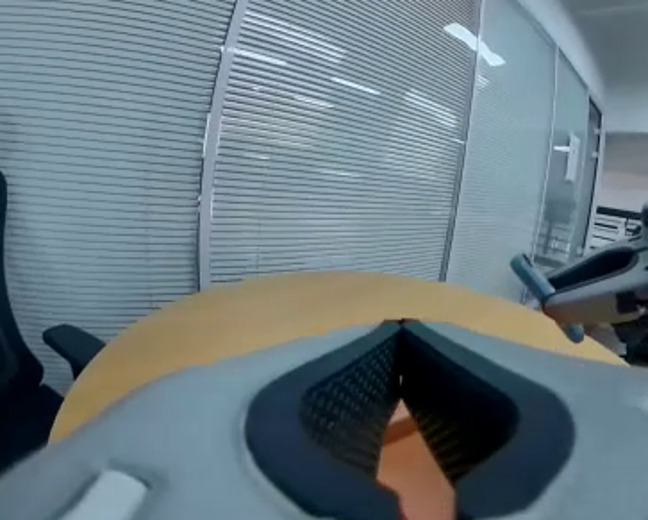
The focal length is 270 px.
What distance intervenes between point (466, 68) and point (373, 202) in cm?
84.4

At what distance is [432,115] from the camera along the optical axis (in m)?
0.98

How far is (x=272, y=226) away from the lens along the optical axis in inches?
35.66

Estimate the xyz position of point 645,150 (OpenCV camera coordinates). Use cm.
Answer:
(456.6, -130.4, 186.5)

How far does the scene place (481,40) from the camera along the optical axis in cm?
91.5

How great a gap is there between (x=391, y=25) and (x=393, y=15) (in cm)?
5.2

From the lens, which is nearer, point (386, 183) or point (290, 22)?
point (290, 22)

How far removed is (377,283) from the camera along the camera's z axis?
843 mm

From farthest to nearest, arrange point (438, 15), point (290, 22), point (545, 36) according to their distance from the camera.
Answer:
point (545, 36), point (438, 15), point (290, 22)

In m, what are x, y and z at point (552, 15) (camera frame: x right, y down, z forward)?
(1.739, -1.937, 1.037)

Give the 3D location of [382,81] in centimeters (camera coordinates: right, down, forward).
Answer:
(19.0, -66.6, 84.8)

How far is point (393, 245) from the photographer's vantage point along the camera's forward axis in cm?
113.3

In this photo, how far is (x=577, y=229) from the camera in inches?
88.07

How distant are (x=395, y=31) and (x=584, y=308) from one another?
112.8cm

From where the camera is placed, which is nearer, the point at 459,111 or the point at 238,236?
the point at 238,236

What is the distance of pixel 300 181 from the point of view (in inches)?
34.87

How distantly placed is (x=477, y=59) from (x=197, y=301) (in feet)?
5.04

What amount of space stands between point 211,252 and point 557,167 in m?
2.52

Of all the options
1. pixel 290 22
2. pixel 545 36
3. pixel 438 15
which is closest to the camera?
pixel 290 22

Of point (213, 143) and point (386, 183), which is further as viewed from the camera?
point (386, 183)

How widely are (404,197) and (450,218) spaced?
0.34 metres

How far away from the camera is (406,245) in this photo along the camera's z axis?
116.2 cm

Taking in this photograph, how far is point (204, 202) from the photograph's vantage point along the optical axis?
2.608 ft
